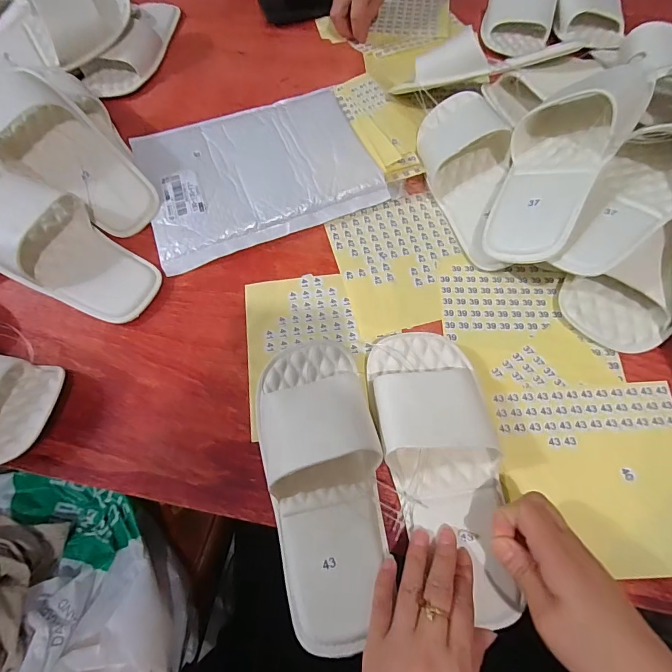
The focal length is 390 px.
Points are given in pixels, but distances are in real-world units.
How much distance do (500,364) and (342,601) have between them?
24.8 cm

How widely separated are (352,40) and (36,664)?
79.9 cm

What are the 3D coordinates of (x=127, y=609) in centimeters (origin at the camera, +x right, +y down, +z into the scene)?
(-16.8, 22.0, 31.7)

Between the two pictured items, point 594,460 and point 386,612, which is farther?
point 594,460

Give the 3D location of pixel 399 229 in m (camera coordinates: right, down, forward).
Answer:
(0.075, -0.125, 0.459)

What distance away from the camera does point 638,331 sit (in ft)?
1.272

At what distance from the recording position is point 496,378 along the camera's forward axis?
37.8cm

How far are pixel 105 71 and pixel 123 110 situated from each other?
92mm

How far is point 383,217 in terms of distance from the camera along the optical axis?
46.6cm

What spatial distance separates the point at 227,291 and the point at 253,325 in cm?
5.4

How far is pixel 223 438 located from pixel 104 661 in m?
0.178

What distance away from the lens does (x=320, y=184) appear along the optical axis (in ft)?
1.523

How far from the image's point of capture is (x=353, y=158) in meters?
0.478

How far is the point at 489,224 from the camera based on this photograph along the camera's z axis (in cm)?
40.2

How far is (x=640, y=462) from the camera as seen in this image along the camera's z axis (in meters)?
0.345

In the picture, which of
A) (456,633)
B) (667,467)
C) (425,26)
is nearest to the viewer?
(456,633)

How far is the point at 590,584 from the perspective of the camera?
0.792 ft

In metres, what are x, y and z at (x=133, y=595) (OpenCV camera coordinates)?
(-0.167, 0.214, 0.324)

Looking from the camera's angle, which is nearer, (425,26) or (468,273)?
(468,273)

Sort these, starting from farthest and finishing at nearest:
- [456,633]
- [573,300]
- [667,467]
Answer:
[573,300] > [667,467] > [456,633]

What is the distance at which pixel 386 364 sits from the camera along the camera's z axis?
373 mm

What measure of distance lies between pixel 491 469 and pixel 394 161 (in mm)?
364

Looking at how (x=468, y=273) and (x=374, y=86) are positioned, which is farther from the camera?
(x=374, y=86)
